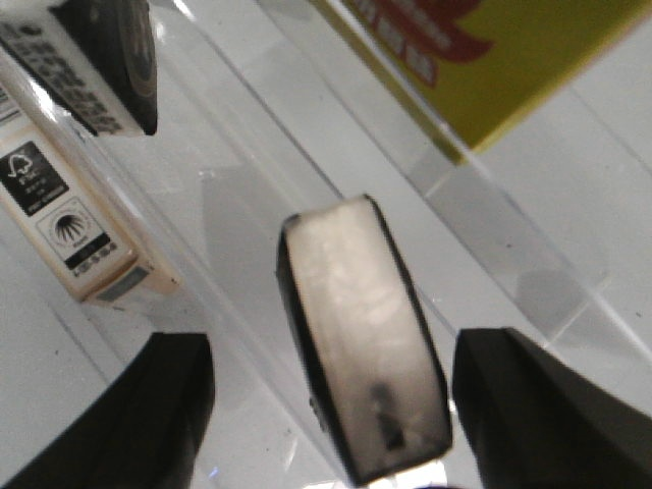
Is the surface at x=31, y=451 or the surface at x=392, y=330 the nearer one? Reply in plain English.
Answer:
In this photo, of the surface at x=31, y=451 and the surface at x=392, y=330, the one closer to the camera is the surface at x=392, y=330.
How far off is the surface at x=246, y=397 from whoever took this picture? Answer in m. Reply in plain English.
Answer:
From the viewpoint of this photo, the surface at x=246, y=397 is 0.243 meters away.
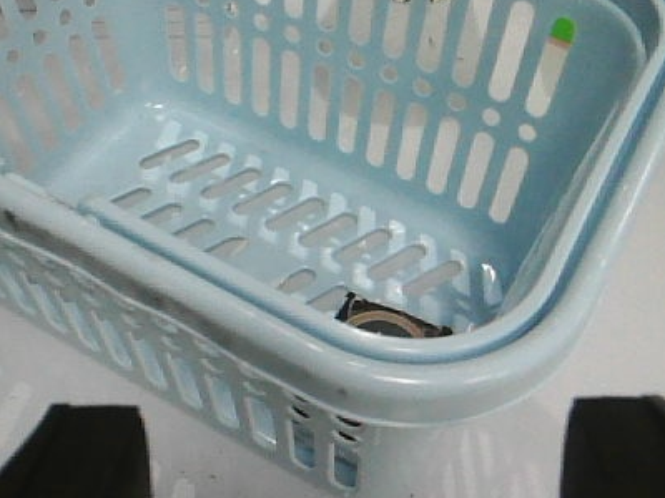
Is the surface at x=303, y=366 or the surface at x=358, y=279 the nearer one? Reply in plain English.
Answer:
In this photo, of the surface at x=303, y=366 and the surface at x=358, y=279, the one closer to the camera is the surface at x=303, y=366.
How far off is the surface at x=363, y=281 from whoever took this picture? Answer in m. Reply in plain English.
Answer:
From the viewpoint of this photo, the surface at x=363, y=281 is 0.445 meters away.
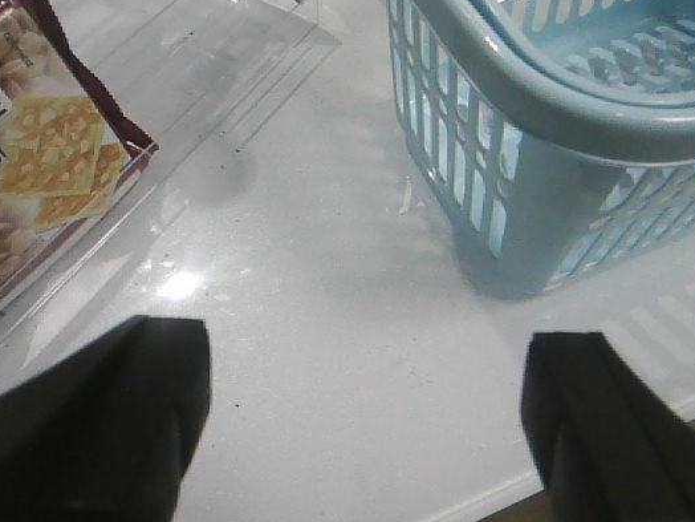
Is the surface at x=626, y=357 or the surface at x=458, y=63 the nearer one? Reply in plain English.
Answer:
In this photo, of the surface at x=626, y=357 and the surface at x=458, y=63, the one closer to the camera is the surface at x=458, y=63.
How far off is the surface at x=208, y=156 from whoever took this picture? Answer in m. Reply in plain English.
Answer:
From the viewpoint of this photo, the surface at x=208, y=156 is 0.428 meters away.
